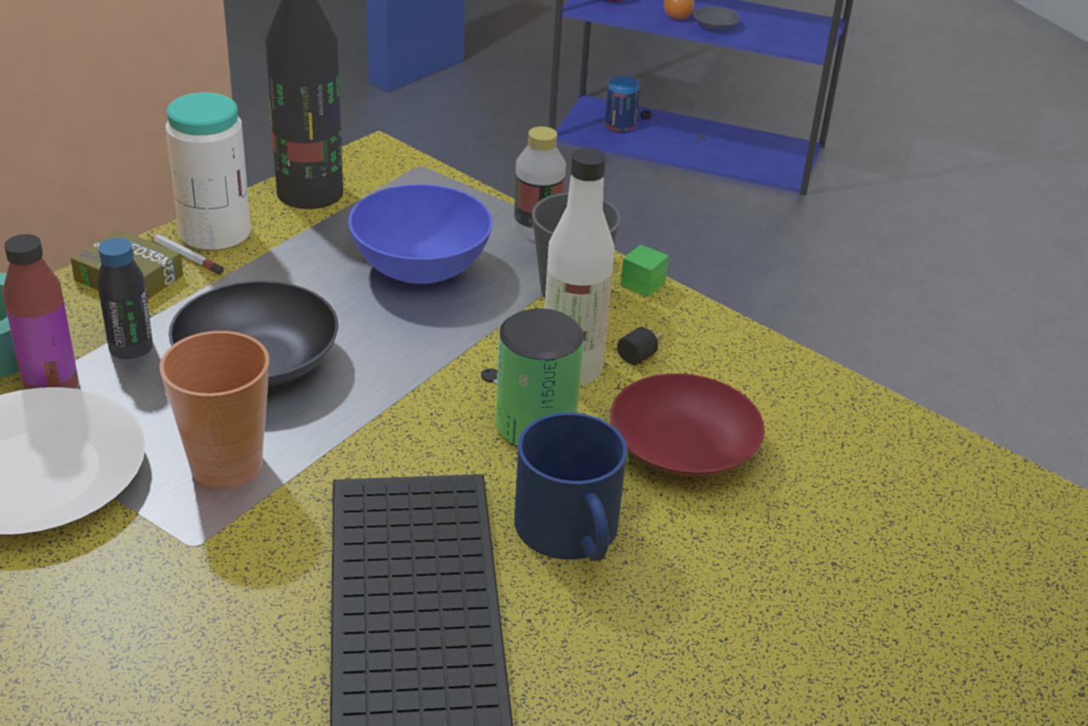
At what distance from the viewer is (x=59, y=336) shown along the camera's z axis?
4.084 feet

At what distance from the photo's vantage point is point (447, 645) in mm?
1043

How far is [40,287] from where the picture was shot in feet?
3.969

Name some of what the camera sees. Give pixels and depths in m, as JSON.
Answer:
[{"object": "plug", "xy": [638, 345], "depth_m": 1.344}, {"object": "bowl", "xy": [687, 423], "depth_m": 1.287}]

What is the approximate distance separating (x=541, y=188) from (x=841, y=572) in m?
0.557

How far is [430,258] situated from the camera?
4.560 ft

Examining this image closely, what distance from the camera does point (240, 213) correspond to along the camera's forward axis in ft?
4.826

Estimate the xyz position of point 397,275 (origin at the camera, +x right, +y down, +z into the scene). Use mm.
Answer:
(-149, -90, 1415)

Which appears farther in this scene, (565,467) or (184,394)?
(565,467)

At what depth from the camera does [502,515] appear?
1.183 metres

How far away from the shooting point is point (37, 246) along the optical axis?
1.198 metres

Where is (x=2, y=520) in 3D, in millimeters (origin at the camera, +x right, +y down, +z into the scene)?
(-440, 128, 1131)

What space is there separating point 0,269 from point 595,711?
1.104 meters

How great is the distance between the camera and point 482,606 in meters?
1.076

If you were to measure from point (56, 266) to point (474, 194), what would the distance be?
0.607 m

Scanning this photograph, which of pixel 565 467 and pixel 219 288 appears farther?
pixel 219 288

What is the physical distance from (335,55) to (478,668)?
735 millimetres

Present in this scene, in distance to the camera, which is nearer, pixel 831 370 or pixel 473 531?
pixel 473 531
